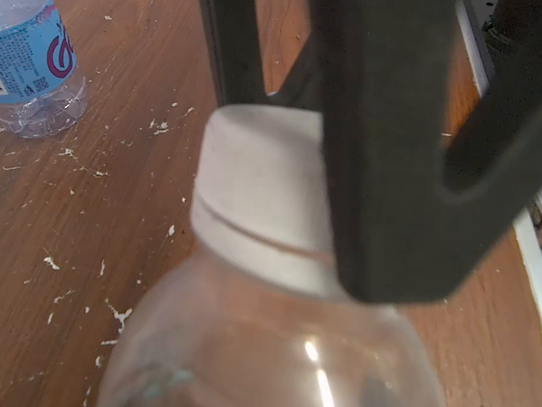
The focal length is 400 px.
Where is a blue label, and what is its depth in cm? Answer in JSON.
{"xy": [21, 58], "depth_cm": 25.7}
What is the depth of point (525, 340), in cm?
18.9
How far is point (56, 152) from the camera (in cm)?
29.4
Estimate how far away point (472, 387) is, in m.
0.178
